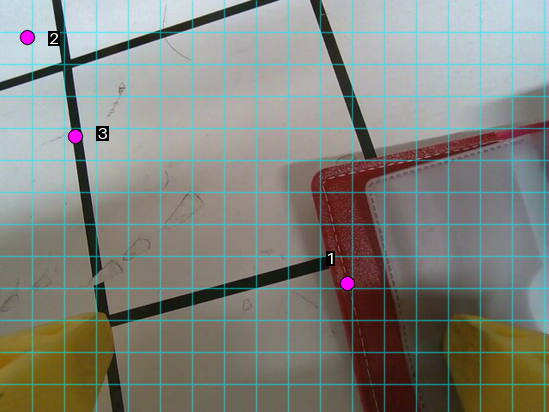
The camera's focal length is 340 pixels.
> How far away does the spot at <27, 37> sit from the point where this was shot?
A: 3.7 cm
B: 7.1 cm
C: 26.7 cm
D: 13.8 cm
D
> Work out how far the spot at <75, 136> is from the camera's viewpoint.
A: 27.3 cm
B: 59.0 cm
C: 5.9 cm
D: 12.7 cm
D
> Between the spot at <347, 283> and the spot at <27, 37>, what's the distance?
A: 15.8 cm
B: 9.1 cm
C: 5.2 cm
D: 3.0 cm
A
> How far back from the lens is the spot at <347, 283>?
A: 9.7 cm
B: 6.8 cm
A
